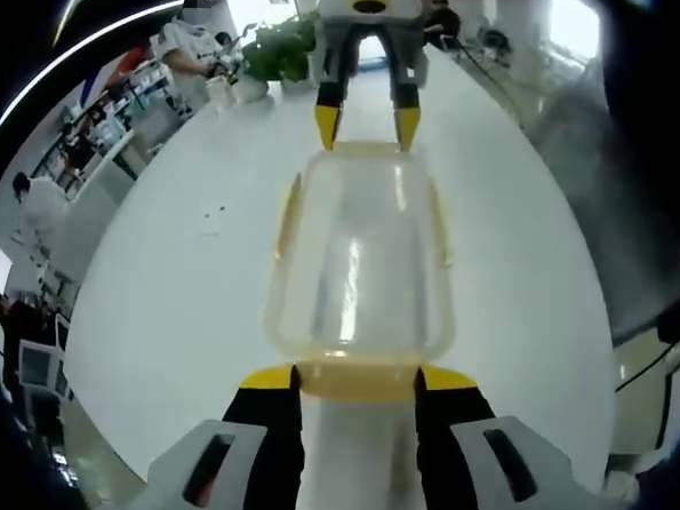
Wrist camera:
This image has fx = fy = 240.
Q: nearer the camera? the point at (356, 114) or the point at (229, 296)
A: point at (229, 296)
Q: which one closer to camera, the round white worktop near (166, 299) or the point at (271, 94)?
A: round white worktop near (166, 299)
Q: Compared to the point at (196, 343), how much farther from the lens is the point at (484, 170) (m)?
A: 0.06
Q: How far off is the point at (231, 344) from whoever took this picture (m)?
A: 0.26
Q: How far from the camera would you say the point at (508, 292) is (m)?
A: 0.22
Q: How far off is the point at (356, 114) from the point at (484, 170) (m)?
A: 0.31
